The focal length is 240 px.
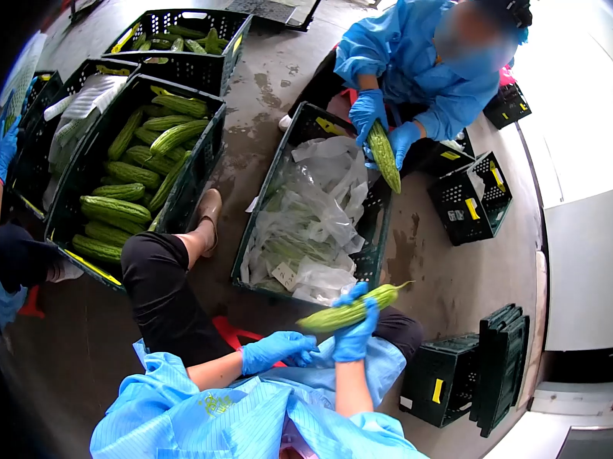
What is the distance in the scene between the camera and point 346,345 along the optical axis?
43.2 centimetres

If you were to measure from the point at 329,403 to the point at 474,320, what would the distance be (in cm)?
136.2

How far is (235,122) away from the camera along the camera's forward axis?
0.925 meters

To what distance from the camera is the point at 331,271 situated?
2.439ft

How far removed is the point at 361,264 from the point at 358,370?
395 millimetres

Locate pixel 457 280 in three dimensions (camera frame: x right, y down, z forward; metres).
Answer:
(0.891, 0.310, 1.177)

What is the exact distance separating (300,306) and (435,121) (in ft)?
2.671

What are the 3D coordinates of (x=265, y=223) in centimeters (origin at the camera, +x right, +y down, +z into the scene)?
(-13.8, -2.1, 79.3)

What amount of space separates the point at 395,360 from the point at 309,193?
58.0cm

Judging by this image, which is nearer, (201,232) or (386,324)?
(386,324)

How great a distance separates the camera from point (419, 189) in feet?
3.938

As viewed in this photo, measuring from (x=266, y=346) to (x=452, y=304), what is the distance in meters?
1.187

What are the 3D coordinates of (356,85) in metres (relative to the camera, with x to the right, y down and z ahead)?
(0.136, -0.434, 0.602)

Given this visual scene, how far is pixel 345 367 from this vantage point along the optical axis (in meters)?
0.421

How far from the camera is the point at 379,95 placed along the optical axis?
54.7 centimetres

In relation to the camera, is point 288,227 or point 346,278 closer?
point 346,278

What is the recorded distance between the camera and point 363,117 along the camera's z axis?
0.573 m

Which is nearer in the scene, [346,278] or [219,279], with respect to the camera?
[346,278]

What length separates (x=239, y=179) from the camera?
890 millimetres

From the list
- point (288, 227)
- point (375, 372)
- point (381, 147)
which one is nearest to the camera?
point (375, 372)

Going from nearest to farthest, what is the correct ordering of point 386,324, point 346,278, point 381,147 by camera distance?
point 386,324 → point 381,147 → point 346,278

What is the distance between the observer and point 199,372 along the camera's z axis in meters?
0.327

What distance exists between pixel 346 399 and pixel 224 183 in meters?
0.811
